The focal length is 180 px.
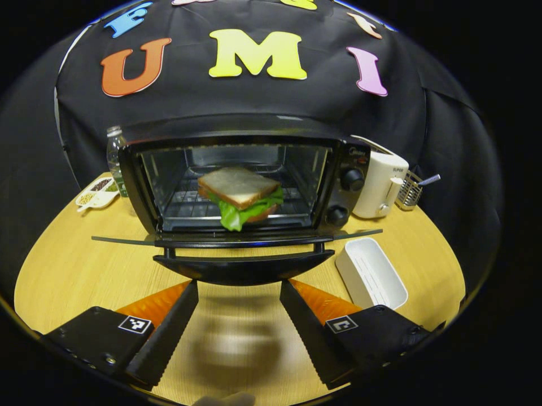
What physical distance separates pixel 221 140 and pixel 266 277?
0.157 m

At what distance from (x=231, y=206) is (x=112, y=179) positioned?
17.52 inches

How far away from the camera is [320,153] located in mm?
232

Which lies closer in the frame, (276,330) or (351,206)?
(276,330)

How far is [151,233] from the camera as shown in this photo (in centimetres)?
24.0

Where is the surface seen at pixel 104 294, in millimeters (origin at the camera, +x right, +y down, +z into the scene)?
(-243, 161, 145)

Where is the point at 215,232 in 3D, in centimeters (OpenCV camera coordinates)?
(-8.3, 5.0, 26.0)

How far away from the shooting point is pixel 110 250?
21.8 cm

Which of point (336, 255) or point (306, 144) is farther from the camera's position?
point (336, 255)

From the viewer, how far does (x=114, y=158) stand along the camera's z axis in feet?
0.729

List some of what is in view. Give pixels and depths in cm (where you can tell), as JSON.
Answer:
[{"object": "wooden desk", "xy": [74, 265]}, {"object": "lettuce-and-bread sandwich", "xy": [241, 197], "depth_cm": 23.8}]

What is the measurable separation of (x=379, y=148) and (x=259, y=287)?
16.18 inches

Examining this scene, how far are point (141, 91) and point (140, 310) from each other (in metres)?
0.689

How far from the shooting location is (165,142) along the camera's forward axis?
164 mm

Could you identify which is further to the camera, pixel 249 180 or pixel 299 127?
pixel 249 180

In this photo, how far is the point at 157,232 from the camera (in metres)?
0.242

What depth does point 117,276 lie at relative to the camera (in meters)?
0.182

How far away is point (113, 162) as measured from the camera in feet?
0.732
